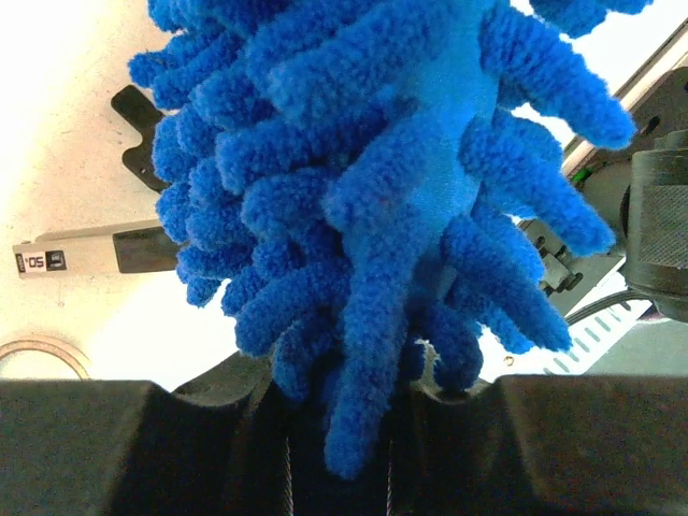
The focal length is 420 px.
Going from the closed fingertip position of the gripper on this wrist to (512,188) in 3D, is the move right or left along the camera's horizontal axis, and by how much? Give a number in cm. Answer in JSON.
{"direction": "right", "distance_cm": 3.2}

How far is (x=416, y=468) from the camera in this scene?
68 millimetres

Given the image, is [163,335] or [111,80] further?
[163,335]

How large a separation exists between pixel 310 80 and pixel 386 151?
0.015 meters

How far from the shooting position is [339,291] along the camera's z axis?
0.078 m

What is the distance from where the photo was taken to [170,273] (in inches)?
12.27

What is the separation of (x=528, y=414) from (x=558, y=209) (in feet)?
0.160

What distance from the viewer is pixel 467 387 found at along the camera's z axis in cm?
7.5

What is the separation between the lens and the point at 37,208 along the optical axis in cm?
30.3

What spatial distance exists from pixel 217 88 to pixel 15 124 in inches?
12.33

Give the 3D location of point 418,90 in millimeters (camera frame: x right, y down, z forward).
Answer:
(12, -27, 68)

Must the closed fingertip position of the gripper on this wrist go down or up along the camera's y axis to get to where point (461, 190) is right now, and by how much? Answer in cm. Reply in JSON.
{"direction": "up", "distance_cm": 3.0}

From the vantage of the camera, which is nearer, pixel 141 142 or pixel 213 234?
pixel 213 234

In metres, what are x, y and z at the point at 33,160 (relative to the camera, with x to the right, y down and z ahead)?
(-0.221, -0.069, 0.297)

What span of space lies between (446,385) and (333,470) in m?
0.025

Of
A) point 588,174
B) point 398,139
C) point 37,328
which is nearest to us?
point 398,139

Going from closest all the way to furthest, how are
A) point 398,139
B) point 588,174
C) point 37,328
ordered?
1. point 398,139
2. point 588,174
3. point 37,328

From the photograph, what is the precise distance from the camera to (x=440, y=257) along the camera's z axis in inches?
3.13

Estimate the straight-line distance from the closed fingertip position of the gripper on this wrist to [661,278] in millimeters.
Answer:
155

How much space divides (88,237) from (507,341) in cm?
26.5

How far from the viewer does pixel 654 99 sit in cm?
28.4

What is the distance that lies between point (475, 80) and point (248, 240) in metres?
0.052

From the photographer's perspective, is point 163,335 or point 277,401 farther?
point 163,335

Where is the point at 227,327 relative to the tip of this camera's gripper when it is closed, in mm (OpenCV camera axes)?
(-87, 35, 170)

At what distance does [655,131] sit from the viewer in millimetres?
287

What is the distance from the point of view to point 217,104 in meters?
0.071

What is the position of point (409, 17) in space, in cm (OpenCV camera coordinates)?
(0.9, -3.5, 6.1)
